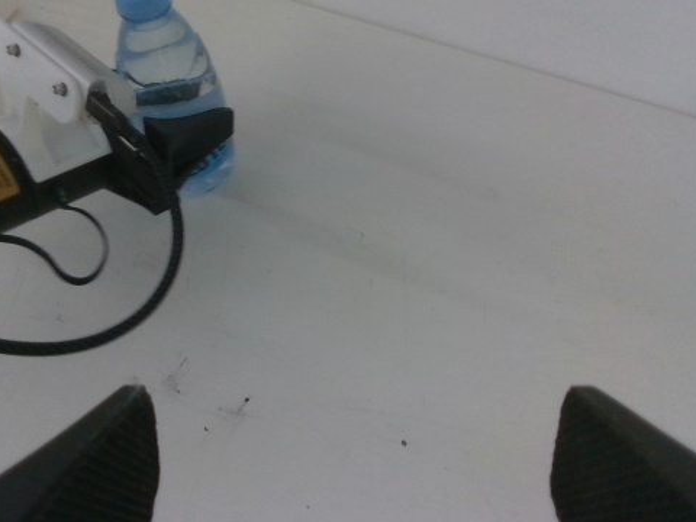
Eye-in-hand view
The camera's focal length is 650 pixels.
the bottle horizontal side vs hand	Left
